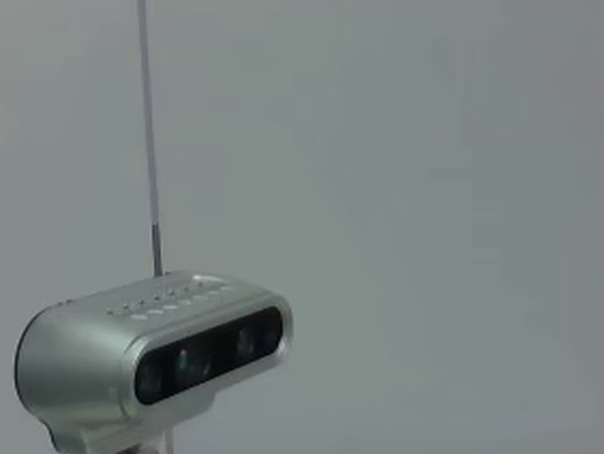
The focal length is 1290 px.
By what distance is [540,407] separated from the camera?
0.924 metres

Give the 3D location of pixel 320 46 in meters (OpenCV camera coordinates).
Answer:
(0.012, -0.120, 0.859)

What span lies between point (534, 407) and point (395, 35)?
0.926ft

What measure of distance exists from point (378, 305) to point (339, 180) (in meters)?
0.090

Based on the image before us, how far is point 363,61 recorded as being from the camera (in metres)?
0.868

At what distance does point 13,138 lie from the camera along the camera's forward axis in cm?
81.1

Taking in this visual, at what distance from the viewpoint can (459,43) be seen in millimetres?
884

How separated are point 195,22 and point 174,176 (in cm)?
10.0

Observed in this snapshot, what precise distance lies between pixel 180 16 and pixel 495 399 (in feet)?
1.131

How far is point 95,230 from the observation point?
0.829m

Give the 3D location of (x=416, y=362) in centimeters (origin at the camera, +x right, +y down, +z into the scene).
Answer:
(8.0, 9.5, 89.6)

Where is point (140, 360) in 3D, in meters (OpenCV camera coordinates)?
(-0.050, 0.042, 0.402)

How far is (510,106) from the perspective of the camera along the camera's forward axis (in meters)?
0.898

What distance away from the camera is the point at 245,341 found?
445 millimetres

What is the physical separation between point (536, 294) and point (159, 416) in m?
0.539

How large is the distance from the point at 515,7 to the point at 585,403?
28.7 centimetres

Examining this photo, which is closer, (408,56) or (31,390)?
(31,390)

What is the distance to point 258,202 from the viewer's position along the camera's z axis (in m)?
0.856

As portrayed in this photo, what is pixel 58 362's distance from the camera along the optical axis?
1.353ft

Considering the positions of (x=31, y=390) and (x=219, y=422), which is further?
(x=219, y=422)
